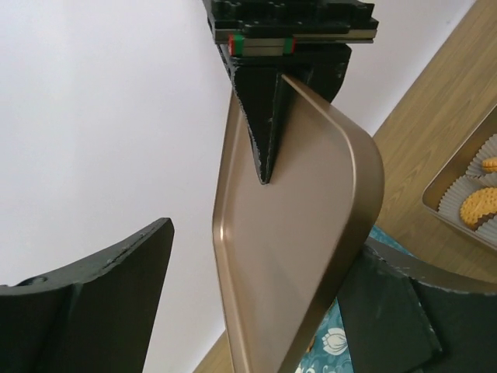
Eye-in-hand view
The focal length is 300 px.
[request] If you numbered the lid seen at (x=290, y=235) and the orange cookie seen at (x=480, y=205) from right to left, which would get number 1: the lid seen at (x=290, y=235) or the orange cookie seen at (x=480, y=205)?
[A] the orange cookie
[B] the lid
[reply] [A] the orange cookie
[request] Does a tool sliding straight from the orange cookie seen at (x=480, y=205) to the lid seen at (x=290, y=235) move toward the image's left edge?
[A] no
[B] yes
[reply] [B] yes
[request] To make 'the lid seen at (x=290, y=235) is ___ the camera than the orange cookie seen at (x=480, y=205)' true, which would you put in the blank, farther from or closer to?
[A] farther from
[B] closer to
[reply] [B] closer to
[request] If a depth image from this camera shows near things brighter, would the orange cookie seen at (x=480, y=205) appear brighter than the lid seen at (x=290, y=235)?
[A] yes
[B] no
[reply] [B] no
